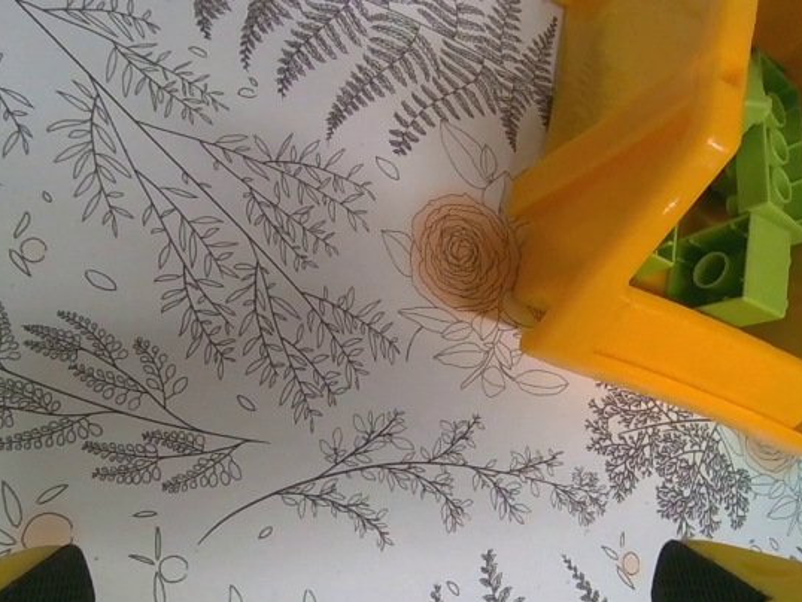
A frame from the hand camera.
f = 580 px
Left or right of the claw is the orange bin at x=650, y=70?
right

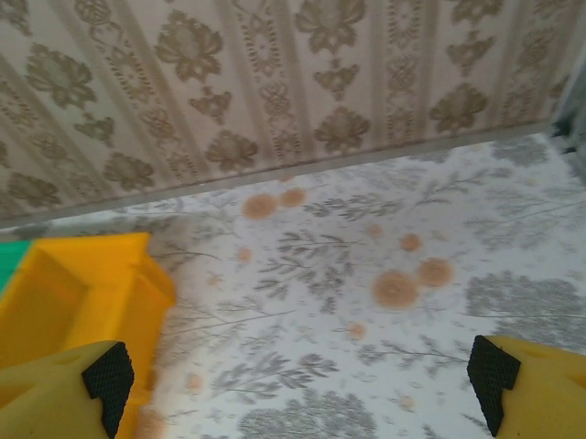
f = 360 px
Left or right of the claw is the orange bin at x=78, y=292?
left

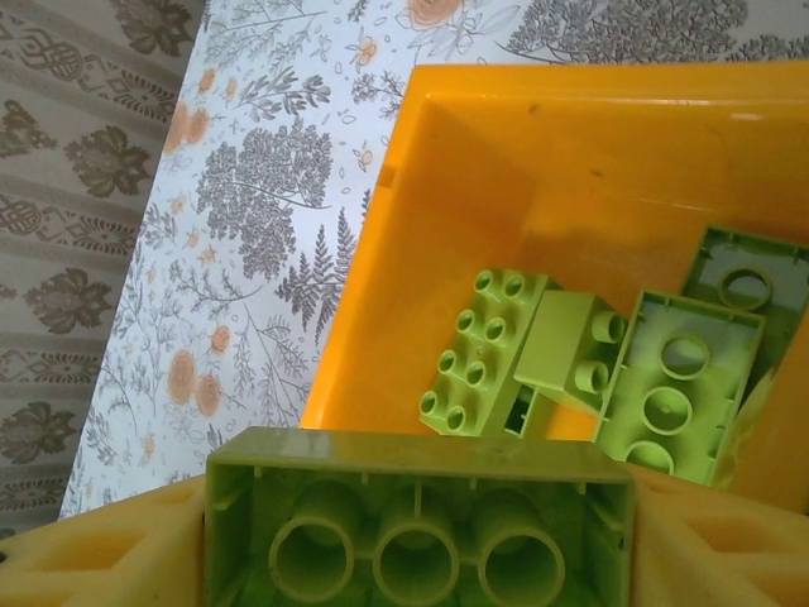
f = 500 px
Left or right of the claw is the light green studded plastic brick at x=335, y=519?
left

